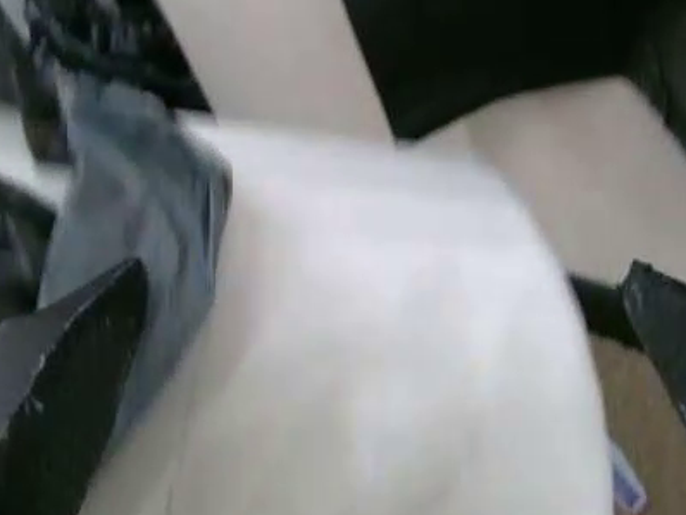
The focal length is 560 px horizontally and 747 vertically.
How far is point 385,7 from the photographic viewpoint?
0.41 metres

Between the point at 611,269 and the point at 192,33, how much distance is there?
56.8 cm

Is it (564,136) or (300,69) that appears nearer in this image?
(564,136)

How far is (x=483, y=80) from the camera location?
428 millimetres

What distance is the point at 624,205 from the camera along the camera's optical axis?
43.9 cm

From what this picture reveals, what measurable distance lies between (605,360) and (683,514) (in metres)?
0.12

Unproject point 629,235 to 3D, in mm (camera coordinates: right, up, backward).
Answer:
(227, 13, -451)

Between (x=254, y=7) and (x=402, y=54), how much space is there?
0.27m

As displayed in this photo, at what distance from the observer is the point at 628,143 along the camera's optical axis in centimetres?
40.6

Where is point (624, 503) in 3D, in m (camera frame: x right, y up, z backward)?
(0.228, -0.150, -0.458)

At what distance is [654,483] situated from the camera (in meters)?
0.45

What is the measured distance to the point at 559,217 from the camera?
1.635 feet

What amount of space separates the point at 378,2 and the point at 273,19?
0.24 metres

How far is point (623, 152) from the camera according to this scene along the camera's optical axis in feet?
1.36

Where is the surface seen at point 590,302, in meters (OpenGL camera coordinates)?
(0.232, -0.032, -0.534)

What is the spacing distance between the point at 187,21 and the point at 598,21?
55.6 cm

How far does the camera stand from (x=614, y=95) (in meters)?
0.39

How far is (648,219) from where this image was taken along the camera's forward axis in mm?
431

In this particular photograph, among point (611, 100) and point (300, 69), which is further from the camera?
point (300, 69)

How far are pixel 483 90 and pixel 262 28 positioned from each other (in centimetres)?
30.7
